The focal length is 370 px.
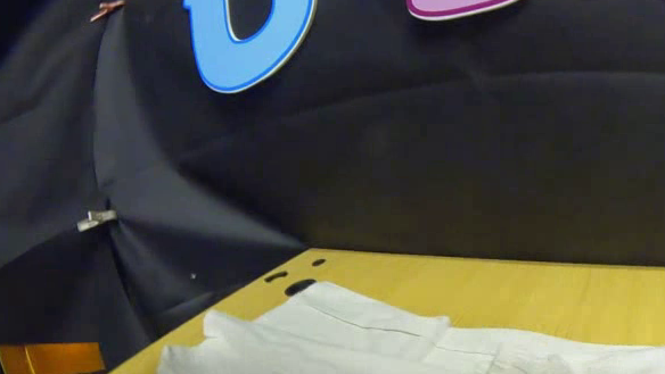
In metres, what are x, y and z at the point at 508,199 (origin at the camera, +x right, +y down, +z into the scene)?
(0.192, 0.013, 0.369)

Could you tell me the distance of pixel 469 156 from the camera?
0.374 meters

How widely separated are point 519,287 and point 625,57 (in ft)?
1.006

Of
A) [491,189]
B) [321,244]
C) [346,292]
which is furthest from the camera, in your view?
[321,244]

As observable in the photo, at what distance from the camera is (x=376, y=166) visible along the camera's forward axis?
47.3cm

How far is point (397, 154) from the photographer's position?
43.8cm

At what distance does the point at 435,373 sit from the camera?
0.865 ft

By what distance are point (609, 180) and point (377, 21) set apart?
0.309 m

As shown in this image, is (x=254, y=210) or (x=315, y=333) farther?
(x=254, y=210)

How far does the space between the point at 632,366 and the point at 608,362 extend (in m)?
0.020

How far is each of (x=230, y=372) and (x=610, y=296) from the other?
441 mm

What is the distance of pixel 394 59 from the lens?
0.372 m

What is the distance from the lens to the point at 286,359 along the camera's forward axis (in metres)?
0.364

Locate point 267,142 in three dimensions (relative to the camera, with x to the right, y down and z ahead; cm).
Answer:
(-10.9, -8.1, 58.2)

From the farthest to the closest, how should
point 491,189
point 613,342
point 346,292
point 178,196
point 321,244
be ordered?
point 178,196 → point 321,244 → point 346,292 → point 491,189 → point 613,342

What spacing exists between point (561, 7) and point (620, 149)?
163mm

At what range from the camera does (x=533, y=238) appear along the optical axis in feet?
1.228

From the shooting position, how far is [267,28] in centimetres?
44.5

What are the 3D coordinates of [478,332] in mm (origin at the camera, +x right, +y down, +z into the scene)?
(133, 158, 300)

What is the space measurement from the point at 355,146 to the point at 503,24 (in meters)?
0.250

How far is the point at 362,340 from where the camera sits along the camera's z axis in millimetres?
369

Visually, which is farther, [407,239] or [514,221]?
[407,239]
